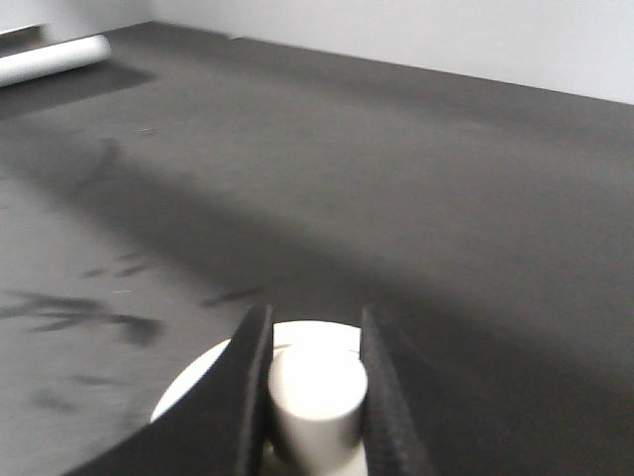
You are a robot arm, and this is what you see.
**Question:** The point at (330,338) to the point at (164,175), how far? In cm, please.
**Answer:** 36.7 cm

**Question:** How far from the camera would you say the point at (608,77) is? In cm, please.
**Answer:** 57.2 cm

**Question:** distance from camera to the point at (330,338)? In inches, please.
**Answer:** 5.4 in

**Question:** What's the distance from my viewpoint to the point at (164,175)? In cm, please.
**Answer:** 46.4 cm

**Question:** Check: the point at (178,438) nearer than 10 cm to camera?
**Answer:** yes

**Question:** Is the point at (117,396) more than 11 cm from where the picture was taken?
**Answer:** yes

